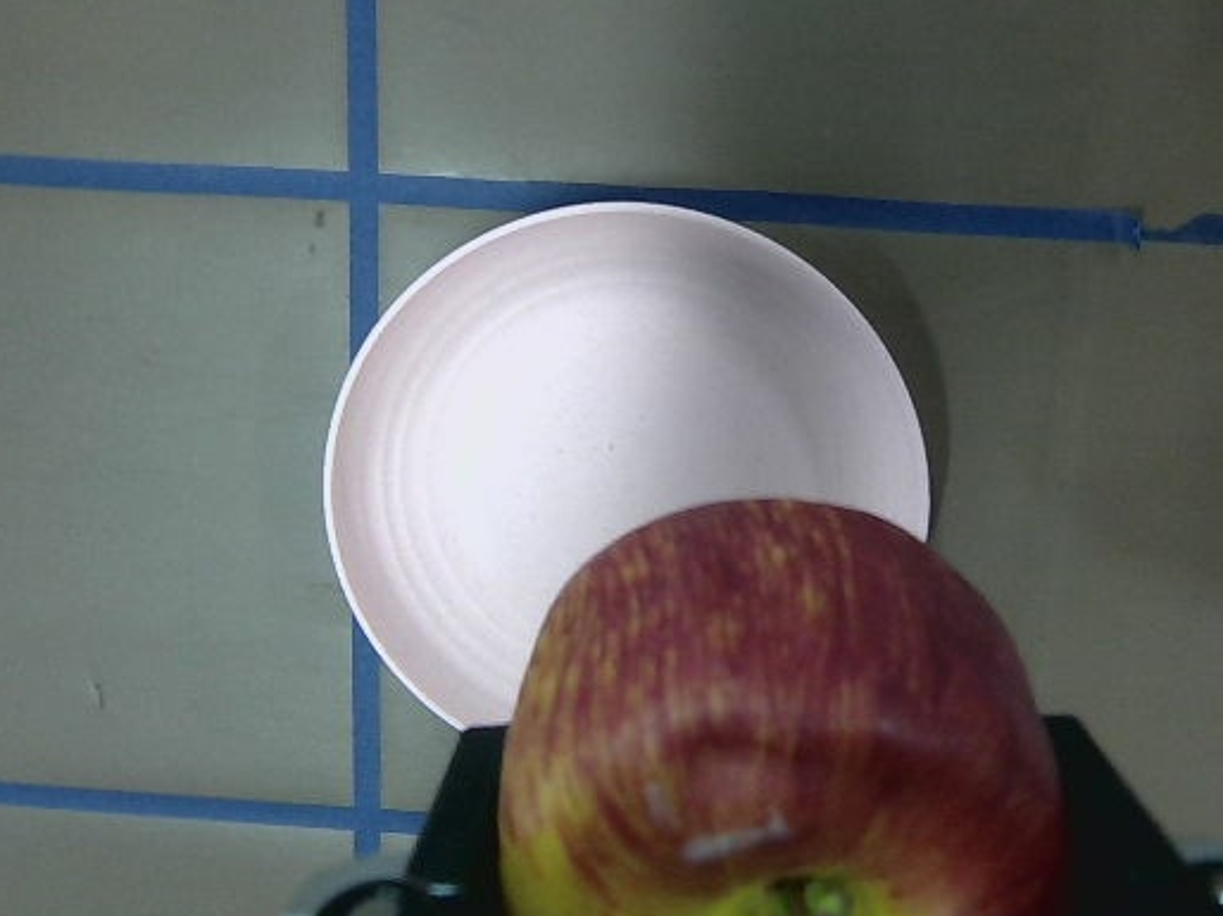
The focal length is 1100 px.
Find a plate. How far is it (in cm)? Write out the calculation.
Pixel: (603, 369)
Edges: (333, 550), (860, 316)
Size in the image = sqrt((860 - 333)**2 + (550 - 316)**2) = 577 px
True size ~ 19.2 cm
Distance = focal length * true size / size in the image = 1100 * 19.2 / 577 = 36.6 cm
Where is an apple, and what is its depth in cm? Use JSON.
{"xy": [776, 738], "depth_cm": 11.5}
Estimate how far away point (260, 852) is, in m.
0.430
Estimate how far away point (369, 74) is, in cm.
36.5
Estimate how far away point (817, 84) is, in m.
0.360
